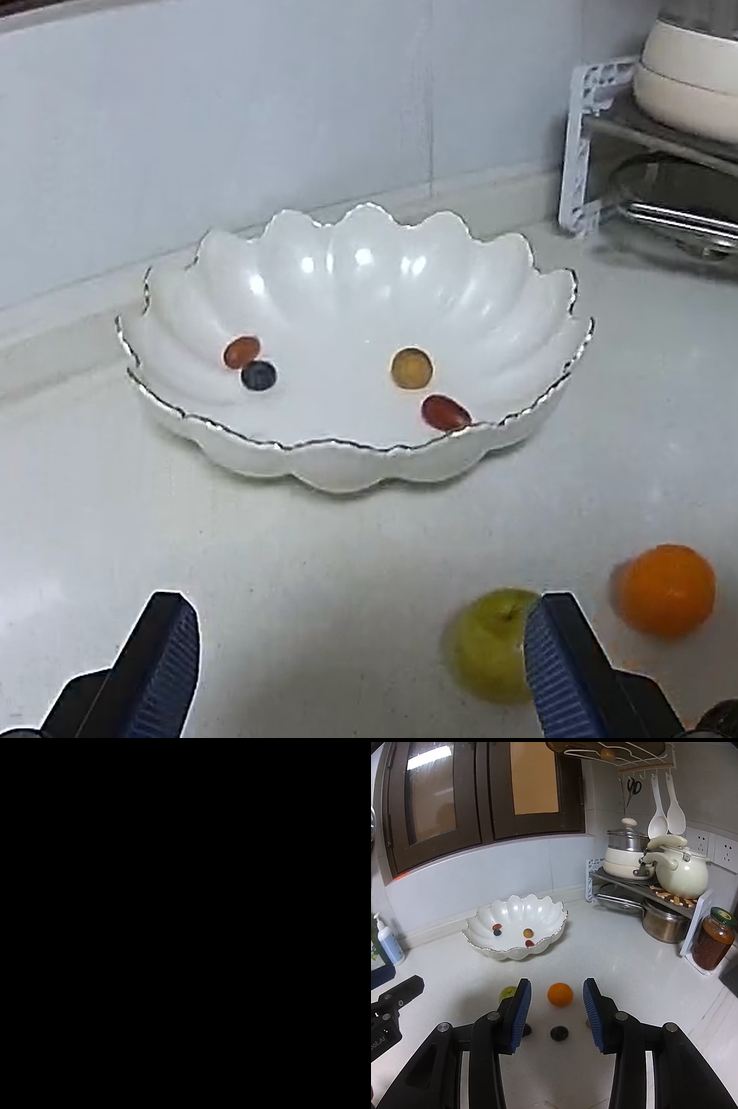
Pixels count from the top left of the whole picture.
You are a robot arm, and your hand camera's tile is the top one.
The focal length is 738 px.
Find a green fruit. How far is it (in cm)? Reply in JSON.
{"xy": [493, 645], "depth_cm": 27.8}
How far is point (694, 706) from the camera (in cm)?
28.7
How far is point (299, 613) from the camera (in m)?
0.343
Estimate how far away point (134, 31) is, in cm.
41.6
